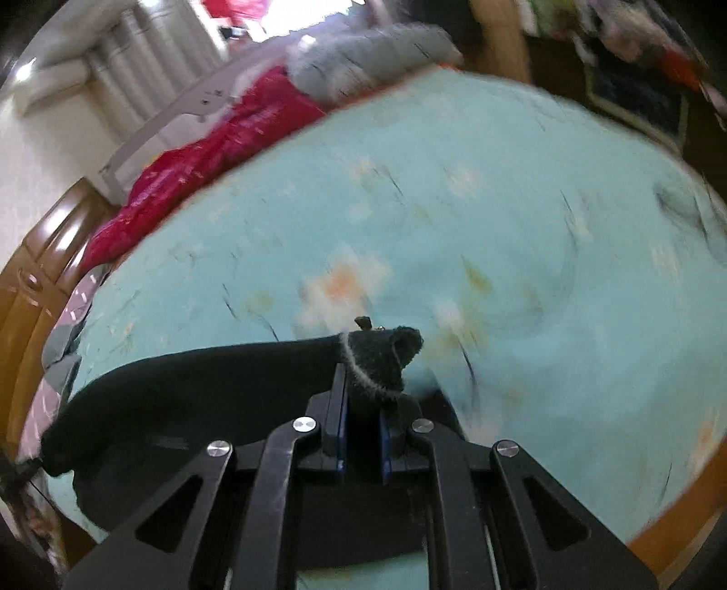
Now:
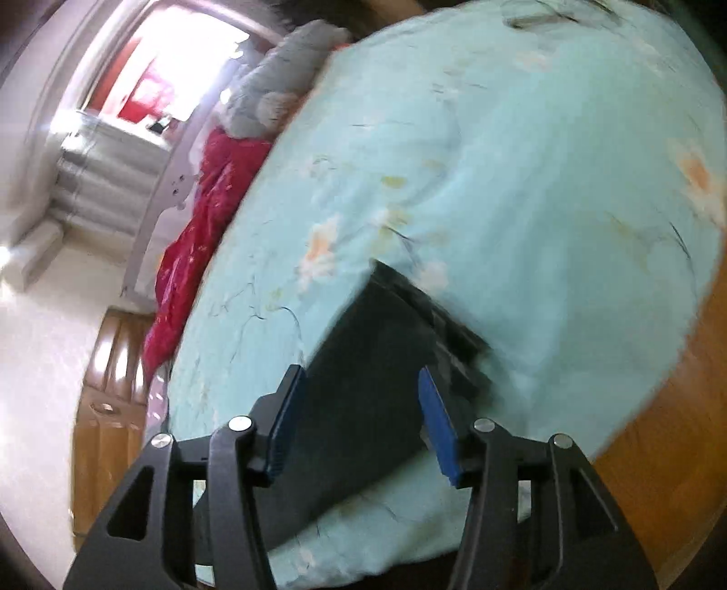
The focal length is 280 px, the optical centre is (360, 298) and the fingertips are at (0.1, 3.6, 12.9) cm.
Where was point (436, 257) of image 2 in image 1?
[499, 410]
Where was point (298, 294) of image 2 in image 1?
[295, 324]
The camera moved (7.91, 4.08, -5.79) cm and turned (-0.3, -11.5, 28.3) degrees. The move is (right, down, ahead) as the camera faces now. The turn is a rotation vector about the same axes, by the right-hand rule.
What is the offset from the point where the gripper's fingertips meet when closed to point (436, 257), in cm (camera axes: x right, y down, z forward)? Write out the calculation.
Same point in image 1: (499, 410)
Lens distortion: too large to triangulate
Depth by eye ≈ 17.8 cm
Right of the camera ≈ 5.0 cm
Down from the camera ≈ -2.7 cm
Offset = (right, down, depth) − fingertips = (5.0, -2.7, 17.8) − (0.1, 3.6, 12.9) = (4.9, -6.3, 4.9) cm
Is that point where the fingertips would close? no
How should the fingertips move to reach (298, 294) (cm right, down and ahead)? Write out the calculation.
Same point in image 1: (295, 324)
Lens distortion: small
Without the rotation = (295, 324) rotated by (0.3, 11.5, -28.3) degrees = (369, 336)
Disparity in x = 369 − 298 = 71 px
Pixels from centre = 369 − 360 = 9 px
Depth = (focal length × move right − pixels from centre × move ahead) ÷ disparity = (280 × 7.91 − 9 × (-5.79)) ÷ 71 = (2214.8 − (-52.11)) ÷ 71 = 2266.91 ÷ 71 = 31.9 cm
Right of the camera ≈ -7.2 cm
Down from the camera ≈ -0.4 cm
Offset = (right, down, depth) − fingertips = (-7.2, -0.4, 31.9) − (0.1, 3.6, 12.9) = (-7.3, -4.0, 19.0) cm
Is that point where the fingertips would close? no
